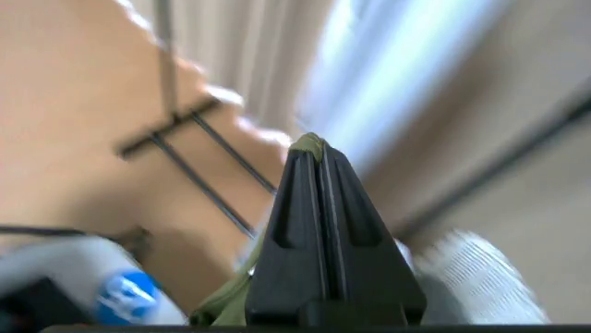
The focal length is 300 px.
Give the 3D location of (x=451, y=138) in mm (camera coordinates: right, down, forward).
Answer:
(347, -65, 659)

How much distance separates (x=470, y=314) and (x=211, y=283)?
0.59m

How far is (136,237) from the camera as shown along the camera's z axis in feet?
2.48

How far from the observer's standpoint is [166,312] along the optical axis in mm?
534

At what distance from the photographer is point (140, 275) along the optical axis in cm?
55.9

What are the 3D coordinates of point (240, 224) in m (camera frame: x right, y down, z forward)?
(-0.153, 0.161, 0.849)

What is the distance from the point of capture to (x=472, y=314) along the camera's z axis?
0.56 metres

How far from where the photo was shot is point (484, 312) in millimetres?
538

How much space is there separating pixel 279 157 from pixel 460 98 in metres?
0.56

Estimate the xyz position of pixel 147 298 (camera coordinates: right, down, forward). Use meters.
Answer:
(-0.267, 0.237, 0.535)

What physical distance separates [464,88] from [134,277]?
2.387 ft

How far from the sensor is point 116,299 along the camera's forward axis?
1.716ft

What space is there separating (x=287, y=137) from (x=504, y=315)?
2.361ft

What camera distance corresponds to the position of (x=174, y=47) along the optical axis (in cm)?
104.2

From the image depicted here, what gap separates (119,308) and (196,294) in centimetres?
25.5

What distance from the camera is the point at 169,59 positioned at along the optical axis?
1052 millimetres

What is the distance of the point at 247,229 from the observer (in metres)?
0.85
